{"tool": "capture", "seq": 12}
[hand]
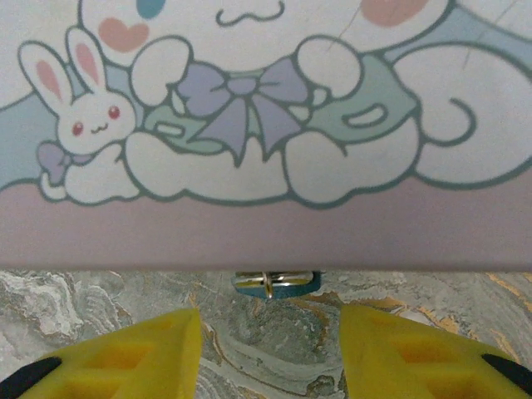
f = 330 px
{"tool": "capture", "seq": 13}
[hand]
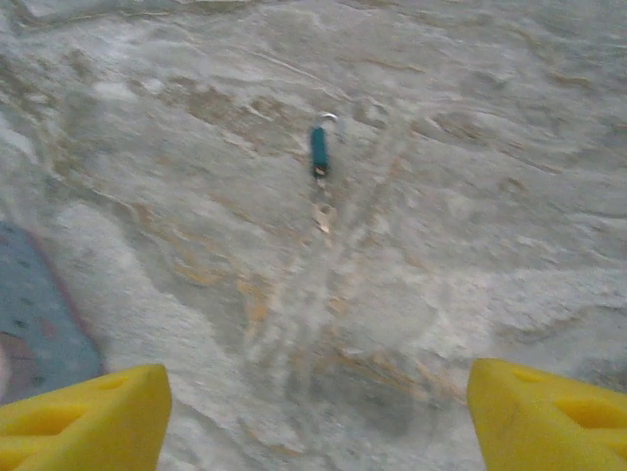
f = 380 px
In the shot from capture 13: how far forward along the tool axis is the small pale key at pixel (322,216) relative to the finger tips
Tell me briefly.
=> Roughly 0.163 meters.
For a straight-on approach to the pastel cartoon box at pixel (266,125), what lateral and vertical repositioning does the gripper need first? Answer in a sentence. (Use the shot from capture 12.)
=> The offset is 0.001 meters left and 0.061 meters up.
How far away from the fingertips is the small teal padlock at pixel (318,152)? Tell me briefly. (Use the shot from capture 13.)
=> roughly 0.173 meters
